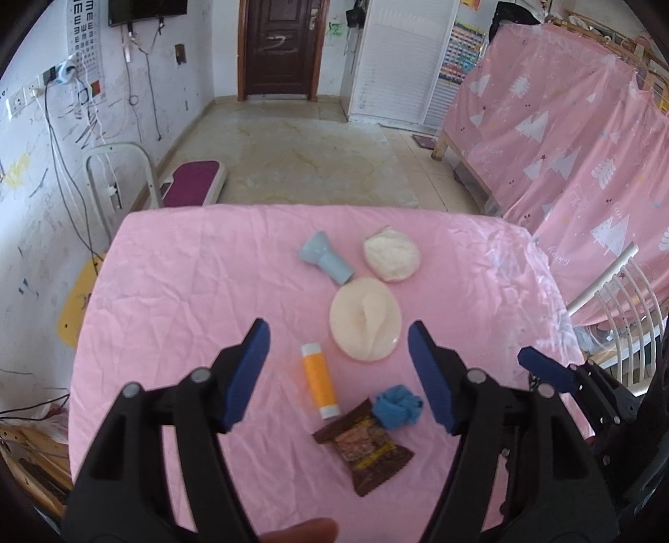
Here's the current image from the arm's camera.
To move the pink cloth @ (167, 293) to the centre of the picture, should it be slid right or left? right
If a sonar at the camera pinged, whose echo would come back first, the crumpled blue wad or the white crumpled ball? the crumpled blue wad
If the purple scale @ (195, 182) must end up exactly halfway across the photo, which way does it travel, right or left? right
